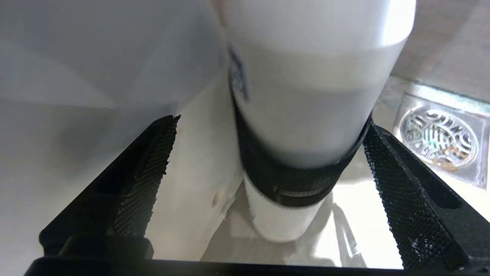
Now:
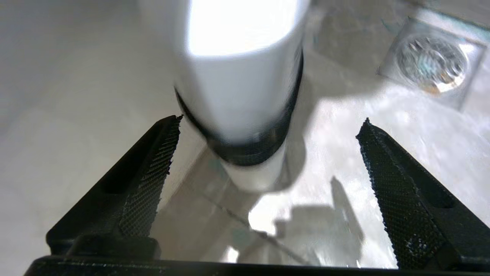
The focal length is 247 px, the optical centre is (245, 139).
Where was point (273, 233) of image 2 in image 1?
out of view
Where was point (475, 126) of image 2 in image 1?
out of view
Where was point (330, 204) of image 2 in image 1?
out of view
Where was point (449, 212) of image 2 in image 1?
on the gripper
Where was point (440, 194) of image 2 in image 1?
on the gripper
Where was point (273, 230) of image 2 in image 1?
out of view
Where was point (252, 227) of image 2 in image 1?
out of view
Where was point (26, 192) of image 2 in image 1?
out of view
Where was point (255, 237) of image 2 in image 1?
out of view
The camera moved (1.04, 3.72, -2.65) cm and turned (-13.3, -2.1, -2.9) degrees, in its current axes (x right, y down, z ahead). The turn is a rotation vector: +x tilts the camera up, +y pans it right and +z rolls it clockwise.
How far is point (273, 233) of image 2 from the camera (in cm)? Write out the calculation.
In image 1: out of view, so can't triangulate
Depth by eye ≈ 24.5 cm
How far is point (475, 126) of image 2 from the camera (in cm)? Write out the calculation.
In image 1: out of view, so can't triangulate
Depth by eye ≈ 26.1 cm
